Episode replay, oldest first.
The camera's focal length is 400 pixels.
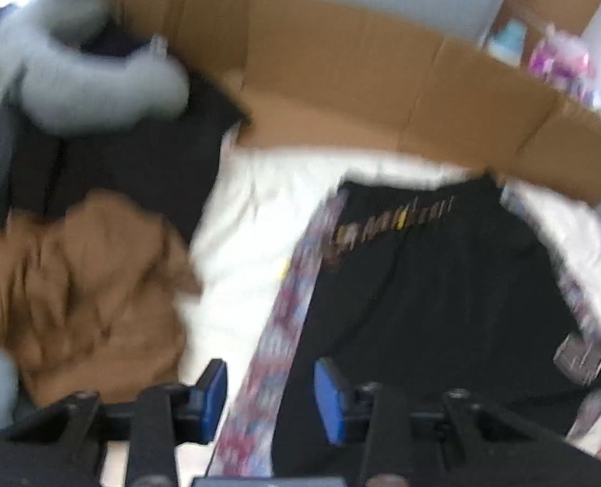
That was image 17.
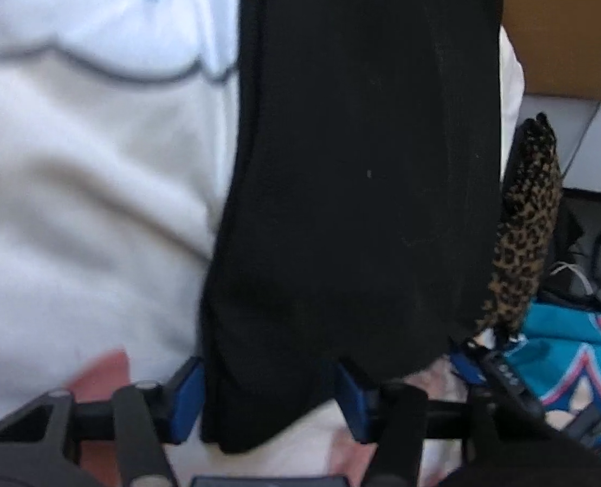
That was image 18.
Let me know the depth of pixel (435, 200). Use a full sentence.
The estimated depth of pixel (435, 200) from the camera is 240 mm.
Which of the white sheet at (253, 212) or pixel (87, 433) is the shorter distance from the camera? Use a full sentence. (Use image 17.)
Of the white sheet at (253, 212) and pixel (87, 433), nearest the camera position is pixel (87, 433).
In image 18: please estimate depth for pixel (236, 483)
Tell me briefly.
The camera depth at pixel (236, 483) is 56 mm.
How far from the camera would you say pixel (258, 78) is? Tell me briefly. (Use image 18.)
Pixel (258, 78) is at a depth of 133 mm.
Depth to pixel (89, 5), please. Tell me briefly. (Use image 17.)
Pixel (89, 5) sits 430 mm from the camera.
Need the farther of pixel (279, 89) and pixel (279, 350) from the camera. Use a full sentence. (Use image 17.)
Of pixel (279, 89) and pixel (279, 350), the one farther from the camera is pixel (279, 89).
